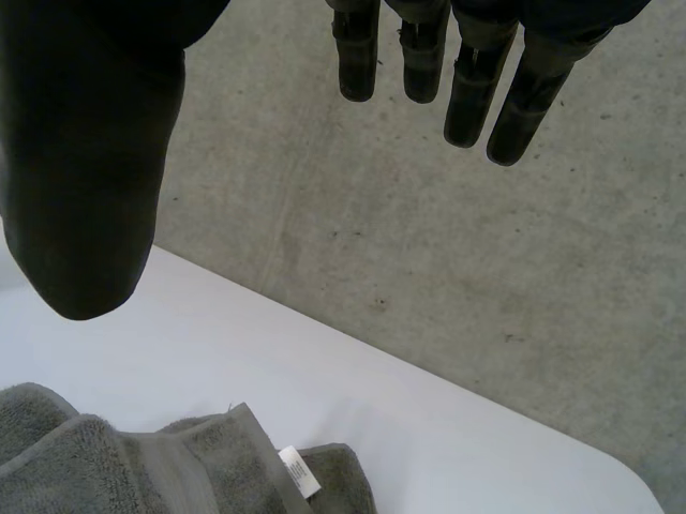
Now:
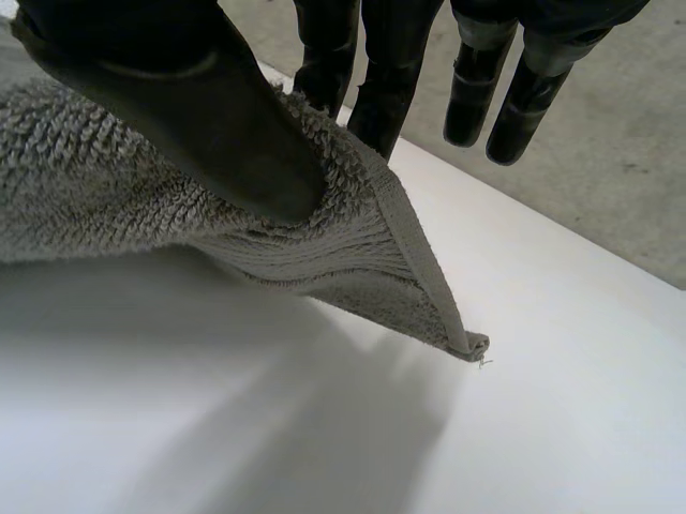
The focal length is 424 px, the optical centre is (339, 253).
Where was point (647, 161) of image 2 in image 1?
[521, 331]
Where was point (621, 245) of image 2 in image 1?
[516, 402]
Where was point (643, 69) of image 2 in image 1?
[501, 262]
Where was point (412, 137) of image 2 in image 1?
[323, 318]
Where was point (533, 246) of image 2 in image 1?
[446, 423]
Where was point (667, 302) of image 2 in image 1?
[563, 454]
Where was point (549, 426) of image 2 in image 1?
out of view
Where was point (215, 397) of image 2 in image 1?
out of view
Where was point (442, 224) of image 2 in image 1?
[364, 421]
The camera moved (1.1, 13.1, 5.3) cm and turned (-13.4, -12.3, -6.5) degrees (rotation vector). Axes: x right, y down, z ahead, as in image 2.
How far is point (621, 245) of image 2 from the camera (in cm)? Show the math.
Match in image 1: (516, 402)
Lens distortion: small
With the camera's turn undone = (516, 402) rotated by (13.4, 12.3, 6.5) degrees = (605, 333)
Shift in y = 333 - 245 = 88 px
Pixels from centre = 333 - 253 = 80 px
Depth = (focal length · move down - pixels from centre · move ahead) / shift = (424 · 13.1 - 80 · 5.3) / 88 = (5554.4 - 424) / 88 = 5130.4 / 88 = 58.3 cm
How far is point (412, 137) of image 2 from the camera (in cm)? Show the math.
Match in image 1: (323, 318)
Lens distortion: small
With the camera's turn undone = (323, 318) rotated by (13.4, 12.3, 6.5) degrees = (413, 221)
Shift in y = 221 - 137 = 84 px
Pixels from centre = 221 - 253 = -32 px
Depth = (focal length · move down - pixels from centre · move ahead) / shift = (424 · 13.1 - (-32) · 5.3) / 84 = (5554.4 - (-169.6)) / 84 = 5724 / 84 = 68.1 cm
